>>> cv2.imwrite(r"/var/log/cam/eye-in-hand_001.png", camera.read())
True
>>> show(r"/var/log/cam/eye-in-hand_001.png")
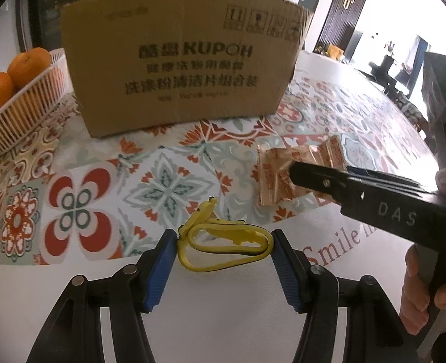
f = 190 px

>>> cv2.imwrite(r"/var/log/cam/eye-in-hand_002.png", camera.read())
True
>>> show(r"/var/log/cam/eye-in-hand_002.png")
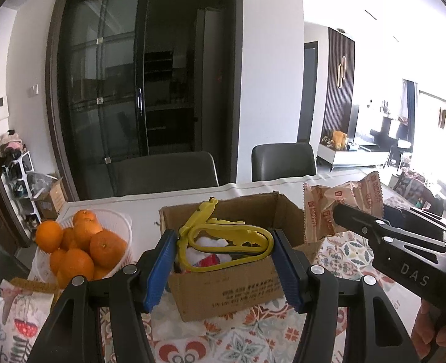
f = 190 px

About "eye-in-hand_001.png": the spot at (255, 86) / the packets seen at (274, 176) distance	10.4 centimeters
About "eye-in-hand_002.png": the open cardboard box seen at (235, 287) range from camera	23.1 centimeters
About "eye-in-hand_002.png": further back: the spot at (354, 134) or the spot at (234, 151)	the spot at (354, 134)
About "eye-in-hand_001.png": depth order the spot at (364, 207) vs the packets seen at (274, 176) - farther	the packets seen at (274, 176)
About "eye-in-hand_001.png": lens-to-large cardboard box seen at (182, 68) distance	14.6 centimeters
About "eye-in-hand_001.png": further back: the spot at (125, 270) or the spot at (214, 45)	the spot at (214, 45)
